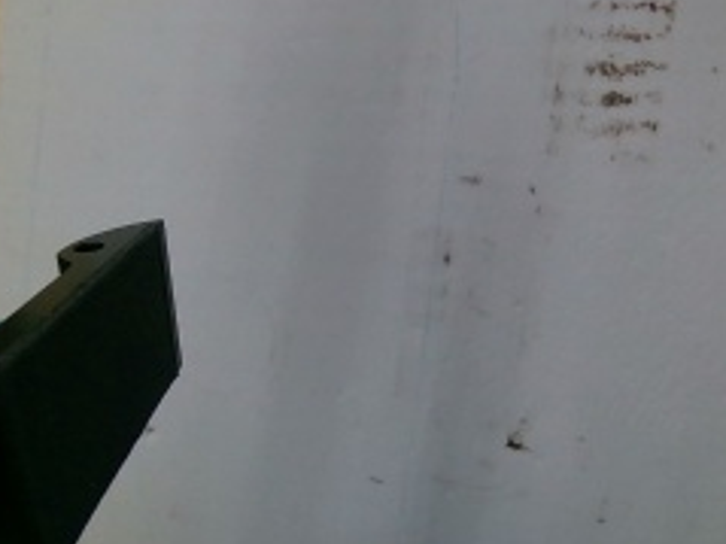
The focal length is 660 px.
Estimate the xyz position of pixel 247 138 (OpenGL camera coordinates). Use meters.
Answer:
(-0.047, 0.055, -0.270)

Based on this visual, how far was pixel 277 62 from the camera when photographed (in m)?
0.26

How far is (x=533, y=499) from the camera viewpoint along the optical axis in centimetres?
25.7

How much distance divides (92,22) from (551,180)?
20.2 centimetres

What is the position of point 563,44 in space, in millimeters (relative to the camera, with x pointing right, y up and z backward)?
(75, 85, -236)

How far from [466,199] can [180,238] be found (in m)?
0.12

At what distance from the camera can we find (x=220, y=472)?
289mm

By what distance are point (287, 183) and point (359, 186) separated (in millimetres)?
30

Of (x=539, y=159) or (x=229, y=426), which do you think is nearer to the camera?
(x=539, y=159)

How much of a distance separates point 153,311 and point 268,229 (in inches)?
6.91

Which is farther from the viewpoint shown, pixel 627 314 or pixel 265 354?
pixel 265 354

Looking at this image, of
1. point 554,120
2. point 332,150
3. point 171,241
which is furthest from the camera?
point 171,241

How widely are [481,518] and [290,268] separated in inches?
4.91

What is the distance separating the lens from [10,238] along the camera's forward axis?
301 mm

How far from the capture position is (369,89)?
25.6cm

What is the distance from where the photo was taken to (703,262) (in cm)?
23.2

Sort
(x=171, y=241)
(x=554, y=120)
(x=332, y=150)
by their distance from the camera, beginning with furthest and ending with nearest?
(x=171, y=241), (x=332, y=150), (x=554, y=120)

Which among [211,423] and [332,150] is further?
[211,423]

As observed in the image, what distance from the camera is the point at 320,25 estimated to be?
25.8cm

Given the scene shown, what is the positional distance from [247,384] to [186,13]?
0.509ft

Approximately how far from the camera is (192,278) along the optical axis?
0.28 meters

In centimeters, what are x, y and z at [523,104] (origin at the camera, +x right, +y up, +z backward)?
(6.1, 6.3, -24.2)

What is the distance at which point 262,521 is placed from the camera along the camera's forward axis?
286 mm
